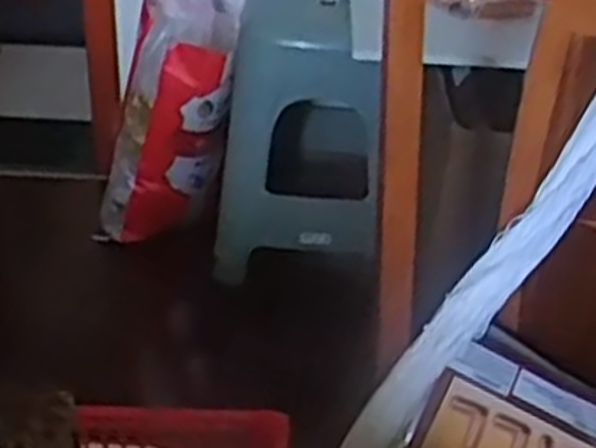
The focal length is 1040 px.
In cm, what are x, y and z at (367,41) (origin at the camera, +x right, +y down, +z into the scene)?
(12.5, -32.8, 186.1)

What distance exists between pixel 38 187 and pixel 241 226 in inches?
21.97

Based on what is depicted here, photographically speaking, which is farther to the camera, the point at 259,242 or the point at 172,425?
the point at 259,242

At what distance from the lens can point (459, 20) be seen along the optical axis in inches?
81.89

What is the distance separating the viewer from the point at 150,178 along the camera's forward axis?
7.099 feet

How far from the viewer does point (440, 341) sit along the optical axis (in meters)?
0.929

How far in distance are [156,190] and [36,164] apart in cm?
69.2

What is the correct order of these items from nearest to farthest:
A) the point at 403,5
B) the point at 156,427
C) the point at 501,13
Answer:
the point at 403,5 < the point at 156,427 < the point at 501,13

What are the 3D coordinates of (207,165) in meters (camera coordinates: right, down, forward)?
(-0.187, -0.120, 2.130)

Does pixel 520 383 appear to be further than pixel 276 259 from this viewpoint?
No

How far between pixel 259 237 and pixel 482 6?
0.655 metres

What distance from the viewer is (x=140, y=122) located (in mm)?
2071

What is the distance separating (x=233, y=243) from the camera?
2.180 meters

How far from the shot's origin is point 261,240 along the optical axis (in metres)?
2.162

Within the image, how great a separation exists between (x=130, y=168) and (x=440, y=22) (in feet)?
2.296

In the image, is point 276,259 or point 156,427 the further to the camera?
point 276,259

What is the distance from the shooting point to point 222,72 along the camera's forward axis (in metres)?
2.070

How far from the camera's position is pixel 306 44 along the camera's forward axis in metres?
1.930

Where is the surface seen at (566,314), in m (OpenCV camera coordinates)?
(0.267, 0.090, 1.037)

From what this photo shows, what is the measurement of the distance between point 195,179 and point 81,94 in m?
0.665

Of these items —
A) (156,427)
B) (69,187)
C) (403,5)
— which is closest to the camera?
(403,5)

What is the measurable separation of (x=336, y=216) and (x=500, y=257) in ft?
3.749

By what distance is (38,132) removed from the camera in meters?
2.701
